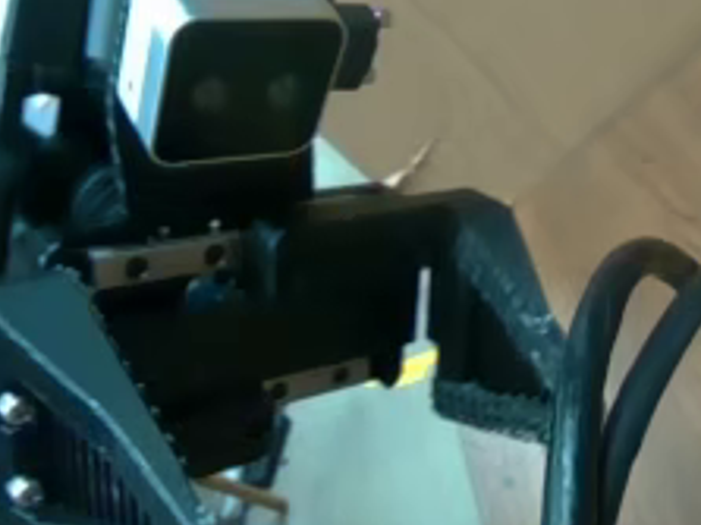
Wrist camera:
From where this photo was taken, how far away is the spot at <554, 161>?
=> Approx. 97.3cm.
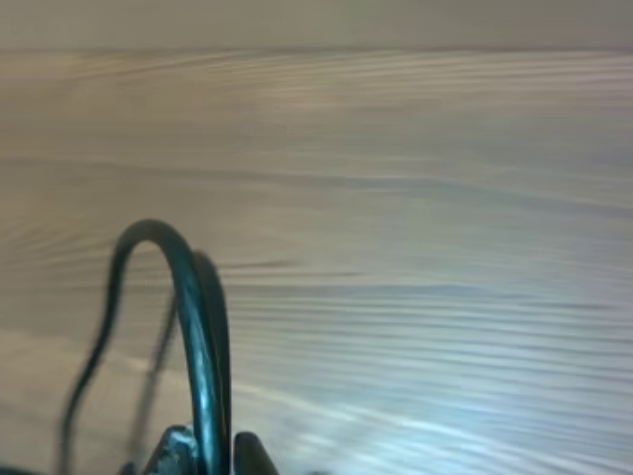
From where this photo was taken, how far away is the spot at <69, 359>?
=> Approx. 55.2cm.
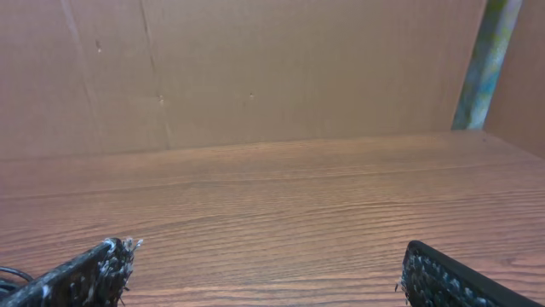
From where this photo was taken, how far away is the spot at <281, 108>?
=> Approx. 61.3cm.
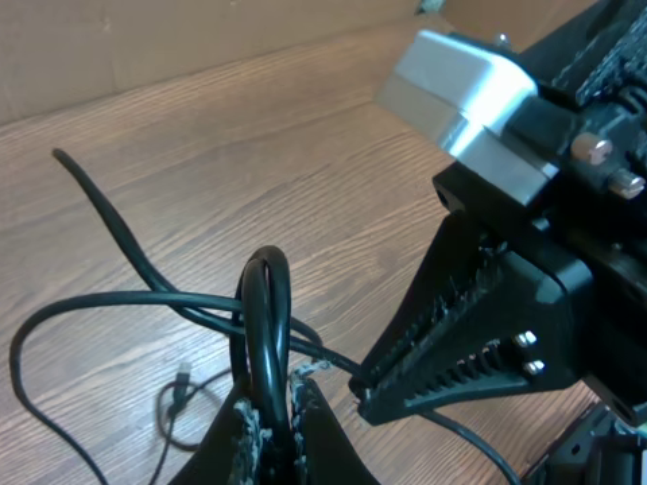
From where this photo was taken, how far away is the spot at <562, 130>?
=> Approx. 9.9cm.
